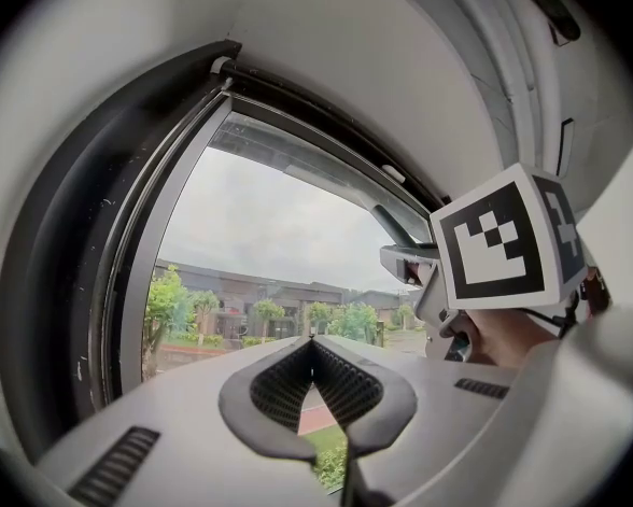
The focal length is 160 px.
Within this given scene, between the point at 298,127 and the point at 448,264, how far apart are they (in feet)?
1.24

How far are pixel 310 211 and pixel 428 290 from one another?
0.836 ft

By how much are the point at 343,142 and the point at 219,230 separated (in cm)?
28.0

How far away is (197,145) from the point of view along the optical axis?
0.17 m

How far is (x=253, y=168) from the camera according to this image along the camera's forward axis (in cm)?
26.3

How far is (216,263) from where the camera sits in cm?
20.6

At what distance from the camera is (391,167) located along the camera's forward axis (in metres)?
0.33

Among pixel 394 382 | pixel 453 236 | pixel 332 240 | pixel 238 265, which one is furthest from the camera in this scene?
pixel 332 240

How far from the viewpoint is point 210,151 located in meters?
0.22

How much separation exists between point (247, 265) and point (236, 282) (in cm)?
3.0

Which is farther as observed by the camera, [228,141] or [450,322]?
[228,141]

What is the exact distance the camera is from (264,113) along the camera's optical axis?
265 mm

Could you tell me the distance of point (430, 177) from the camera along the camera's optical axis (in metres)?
0.51

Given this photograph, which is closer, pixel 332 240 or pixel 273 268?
pixel 273 268

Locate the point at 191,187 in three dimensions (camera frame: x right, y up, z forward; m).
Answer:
(-0.184, 0.099, 0.193)

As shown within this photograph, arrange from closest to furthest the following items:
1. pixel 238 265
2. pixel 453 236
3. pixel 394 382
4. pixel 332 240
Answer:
1. pixel 394 382
2. pixel 453 236
3. pixel 238 265
4. pixel 332 240

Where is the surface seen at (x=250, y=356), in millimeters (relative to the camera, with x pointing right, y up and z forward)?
(-35, -55, 73)

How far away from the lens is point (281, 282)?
25.6 cm

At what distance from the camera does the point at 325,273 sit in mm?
307

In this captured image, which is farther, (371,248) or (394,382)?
(371,248)

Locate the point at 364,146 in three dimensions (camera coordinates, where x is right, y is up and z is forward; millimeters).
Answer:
(99, 219, 294)

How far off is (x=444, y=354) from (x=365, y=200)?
229 mm

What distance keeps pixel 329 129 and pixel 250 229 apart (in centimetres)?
23.3
